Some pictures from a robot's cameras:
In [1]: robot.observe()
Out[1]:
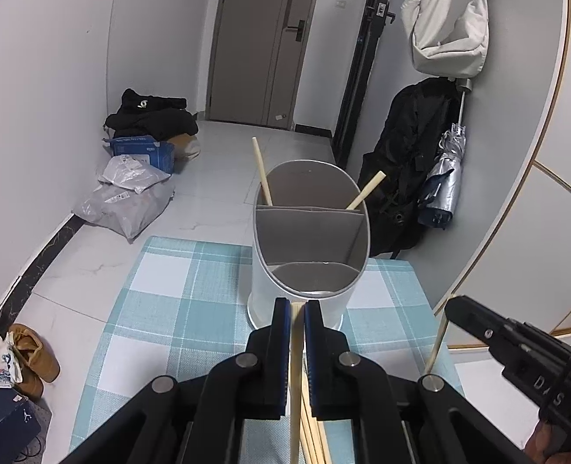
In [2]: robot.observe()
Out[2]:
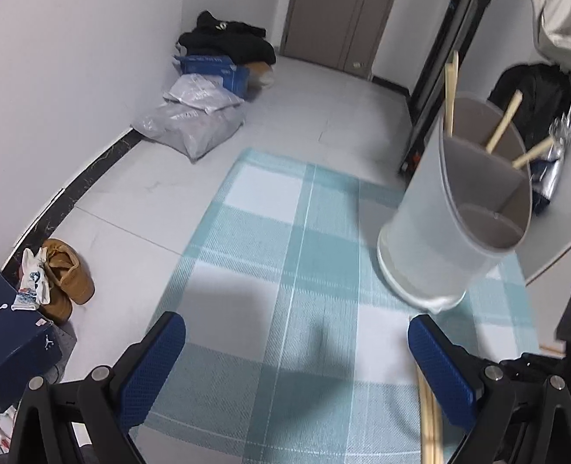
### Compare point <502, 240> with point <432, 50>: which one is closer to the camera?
point <502, 240>

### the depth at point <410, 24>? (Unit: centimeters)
159.1

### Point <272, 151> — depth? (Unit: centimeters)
109.6

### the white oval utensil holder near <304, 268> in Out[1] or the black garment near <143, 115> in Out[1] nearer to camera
white oval utensil holder

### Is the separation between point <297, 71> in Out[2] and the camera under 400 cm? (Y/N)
Y.

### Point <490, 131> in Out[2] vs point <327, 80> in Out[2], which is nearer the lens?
point <490, 131> in Out[2]

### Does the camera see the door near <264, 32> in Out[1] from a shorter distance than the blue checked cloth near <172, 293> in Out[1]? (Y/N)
N.

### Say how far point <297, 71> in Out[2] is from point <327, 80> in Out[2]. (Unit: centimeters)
25.6

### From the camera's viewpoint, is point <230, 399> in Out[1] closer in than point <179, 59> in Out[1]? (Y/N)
Y.

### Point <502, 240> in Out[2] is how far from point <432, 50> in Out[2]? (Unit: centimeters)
224.3

